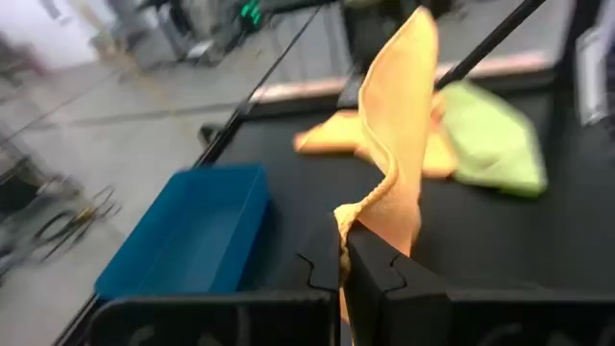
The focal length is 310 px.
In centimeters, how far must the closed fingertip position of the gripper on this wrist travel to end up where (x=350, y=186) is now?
43.4

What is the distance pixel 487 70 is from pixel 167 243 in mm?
759

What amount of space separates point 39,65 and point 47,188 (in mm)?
3534

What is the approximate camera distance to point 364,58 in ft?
2.035

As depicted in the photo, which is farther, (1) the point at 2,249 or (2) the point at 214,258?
(1) the point at 2,249

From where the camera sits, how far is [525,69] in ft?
2.160

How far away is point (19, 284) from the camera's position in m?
1.895

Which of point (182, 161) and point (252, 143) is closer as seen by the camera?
point (252, 143)

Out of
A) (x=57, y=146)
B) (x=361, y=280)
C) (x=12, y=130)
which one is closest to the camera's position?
(x=361, y=280)

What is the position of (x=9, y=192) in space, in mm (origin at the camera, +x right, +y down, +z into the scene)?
(-2327, 126, 2379)

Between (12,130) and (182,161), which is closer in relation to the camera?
(182,161)

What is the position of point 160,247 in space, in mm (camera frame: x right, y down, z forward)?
(-256, 122, 531)

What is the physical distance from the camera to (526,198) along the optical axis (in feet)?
1.405

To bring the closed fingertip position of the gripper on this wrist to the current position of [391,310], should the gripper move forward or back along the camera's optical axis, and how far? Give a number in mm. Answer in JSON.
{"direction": "back", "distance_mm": 53}

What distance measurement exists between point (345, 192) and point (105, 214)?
7.646ft

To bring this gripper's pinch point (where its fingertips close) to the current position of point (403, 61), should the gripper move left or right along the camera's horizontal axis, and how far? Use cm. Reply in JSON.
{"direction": "right", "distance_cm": 3.1}

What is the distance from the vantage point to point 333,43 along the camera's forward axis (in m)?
3.779

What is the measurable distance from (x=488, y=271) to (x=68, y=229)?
8.856 ft

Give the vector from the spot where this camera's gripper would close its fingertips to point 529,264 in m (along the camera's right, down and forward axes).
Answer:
(0.247, 0.084, 0.250)

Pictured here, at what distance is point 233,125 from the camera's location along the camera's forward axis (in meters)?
0.811

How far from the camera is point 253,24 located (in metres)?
4.976

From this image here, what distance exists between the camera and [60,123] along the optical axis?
13.223 feet

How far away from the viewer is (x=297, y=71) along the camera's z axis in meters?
3.393

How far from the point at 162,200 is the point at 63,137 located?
406.8 cm

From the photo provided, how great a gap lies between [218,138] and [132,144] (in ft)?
9.047

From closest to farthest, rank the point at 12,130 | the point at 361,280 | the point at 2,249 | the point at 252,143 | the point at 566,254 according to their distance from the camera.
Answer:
the point at 361,280 < the point at 566,254 < the point at 252,143 < the point at 2,249 < the point at 12,130

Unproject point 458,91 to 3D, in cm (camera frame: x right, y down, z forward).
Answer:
(29.5, -16.7, 61.1)
